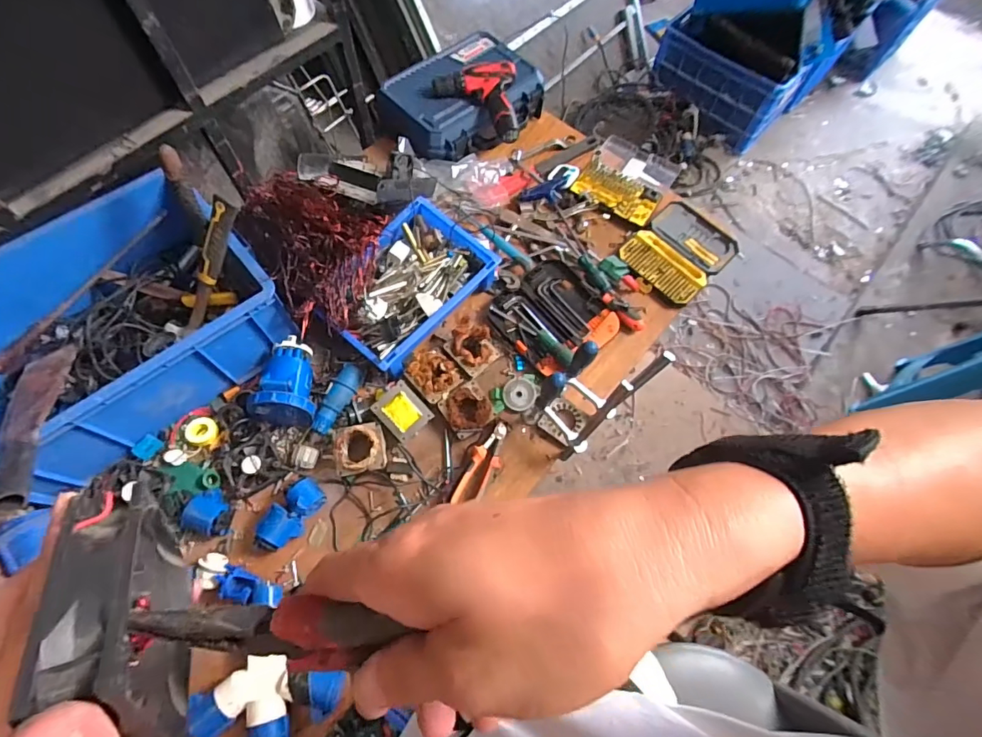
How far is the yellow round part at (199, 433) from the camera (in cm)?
80.7
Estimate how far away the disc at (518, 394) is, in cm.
88.3
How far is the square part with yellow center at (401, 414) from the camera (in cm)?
81.6
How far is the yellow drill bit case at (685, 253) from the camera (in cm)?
103.2
